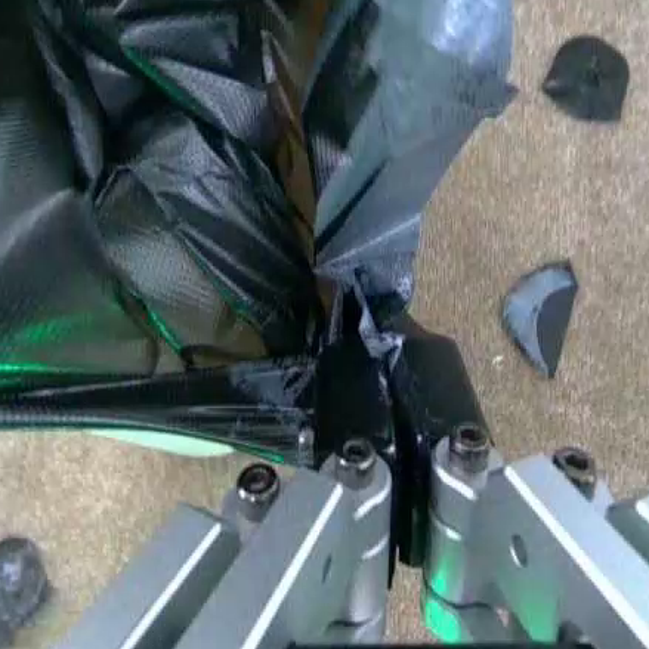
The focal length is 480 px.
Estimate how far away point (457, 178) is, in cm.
38.2
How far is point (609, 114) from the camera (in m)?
0.378
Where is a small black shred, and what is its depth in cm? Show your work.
Location: (589, 76)
Edges: (550, 69), (625, 87)
Apparent span = √((625 − 550)² + (87 − 69)²) = 77 px
True span ≈ 5.9 cm
Distance = focal length × true span / apparent span = 480 × 5.9 / 77 = 36.8 cm
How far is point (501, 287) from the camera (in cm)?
35.5
